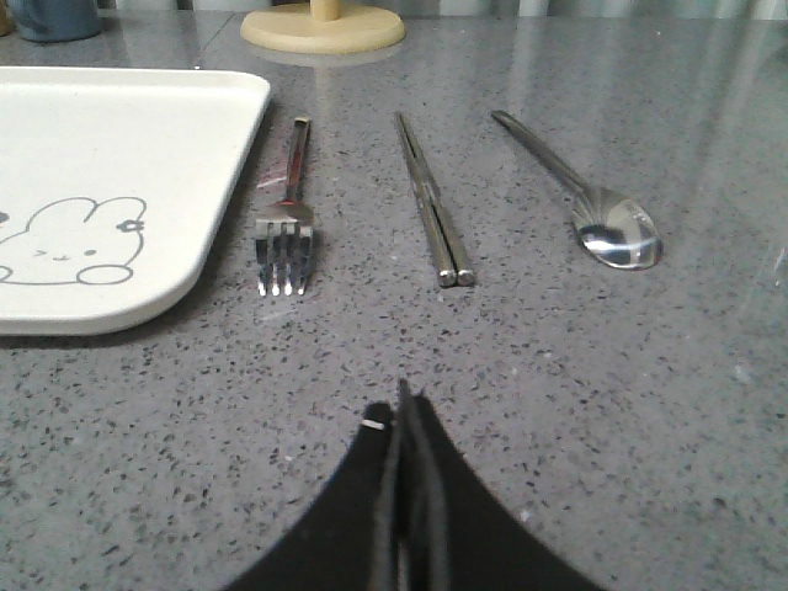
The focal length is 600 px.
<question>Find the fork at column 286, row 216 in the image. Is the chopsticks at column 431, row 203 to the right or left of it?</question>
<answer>right</answer>
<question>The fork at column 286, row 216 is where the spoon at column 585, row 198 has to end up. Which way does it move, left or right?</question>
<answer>left</answer>
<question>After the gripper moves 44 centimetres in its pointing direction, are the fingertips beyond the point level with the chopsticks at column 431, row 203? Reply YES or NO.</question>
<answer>YES</answer>
